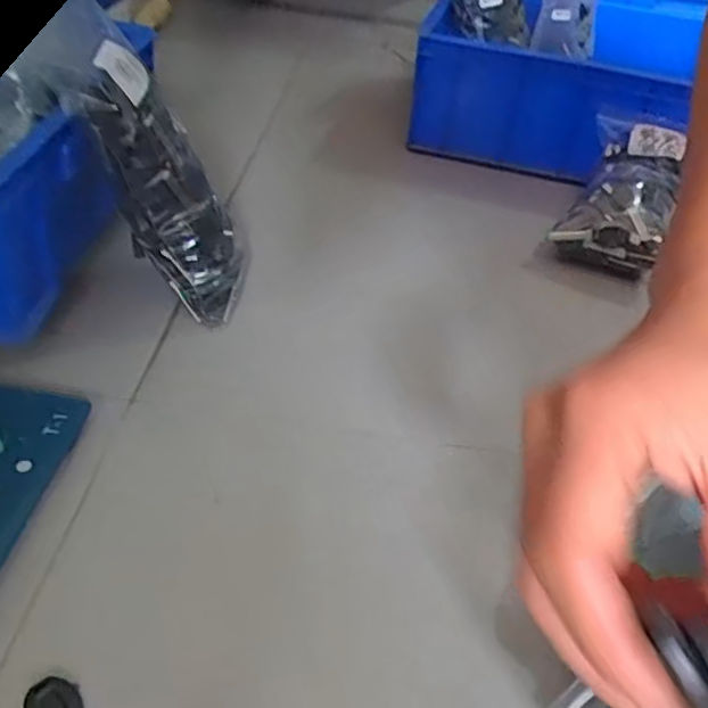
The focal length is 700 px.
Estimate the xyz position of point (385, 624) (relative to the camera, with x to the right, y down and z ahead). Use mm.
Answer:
(19, 163, 420)

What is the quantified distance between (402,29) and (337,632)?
1.138 metres

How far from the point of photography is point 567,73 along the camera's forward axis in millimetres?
795

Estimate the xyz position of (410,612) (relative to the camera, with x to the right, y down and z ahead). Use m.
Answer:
(0.034, 0.158, 0.425)

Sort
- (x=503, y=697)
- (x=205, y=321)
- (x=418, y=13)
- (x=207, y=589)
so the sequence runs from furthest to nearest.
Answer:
(x=418, y=13) > (x=205, y=321) > (x=207, y=589) > (x=503, y=697)

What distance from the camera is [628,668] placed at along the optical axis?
15.0cm

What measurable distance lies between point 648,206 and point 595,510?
622 millimetres

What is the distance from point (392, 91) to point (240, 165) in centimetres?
28.0

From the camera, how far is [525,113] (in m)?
0.817

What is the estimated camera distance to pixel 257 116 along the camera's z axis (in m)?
1.140

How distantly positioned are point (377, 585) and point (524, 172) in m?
0.584

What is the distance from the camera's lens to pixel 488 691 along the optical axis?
38.9 cm

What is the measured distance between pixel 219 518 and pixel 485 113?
23.11 inches

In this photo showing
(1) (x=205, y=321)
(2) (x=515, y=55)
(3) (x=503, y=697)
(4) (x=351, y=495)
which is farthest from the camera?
(2) (x=515, y=55)

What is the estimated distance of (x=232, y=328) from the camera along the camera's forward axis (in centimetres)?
60.5

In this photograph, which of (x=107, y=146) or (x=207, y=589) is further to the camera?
(x=107, y=146)

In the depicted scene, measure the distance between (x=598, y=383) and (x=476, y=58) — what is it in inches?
27.93

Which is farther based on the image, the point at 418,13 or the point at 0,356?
the point at 418,13

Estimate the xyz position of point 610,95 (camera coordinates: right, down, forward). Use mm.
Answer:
(291, -293, 792)

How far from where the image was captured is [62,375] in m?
0.531

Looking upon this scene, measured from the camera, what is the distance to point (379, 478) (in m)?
0.496

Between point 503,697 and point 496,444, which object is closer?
point 503,697

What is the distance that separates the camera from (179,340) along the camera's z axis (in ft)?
1.981
